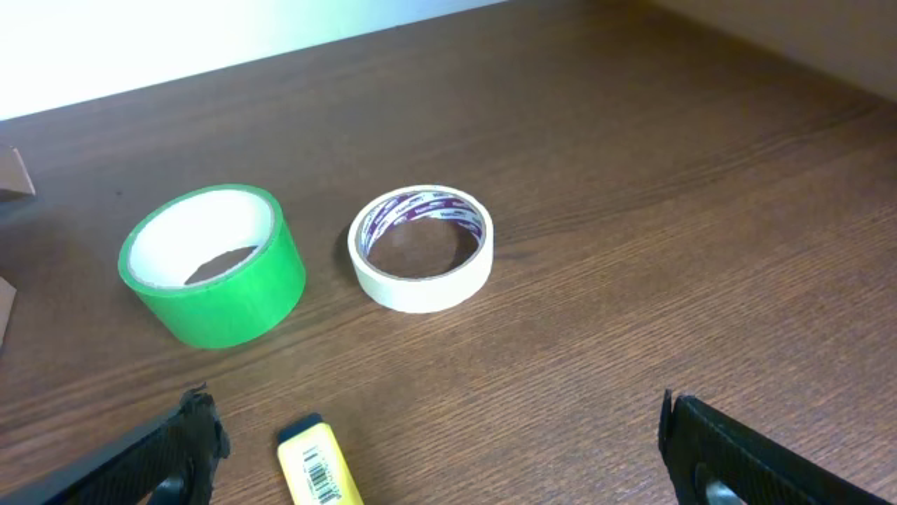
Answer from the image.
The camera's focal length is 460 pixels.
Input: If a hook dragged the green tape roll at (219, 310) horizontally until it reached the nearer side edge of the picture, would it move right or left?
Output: left
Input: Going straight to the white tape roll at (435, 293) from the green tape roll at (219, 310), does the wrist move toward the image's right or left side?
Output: right
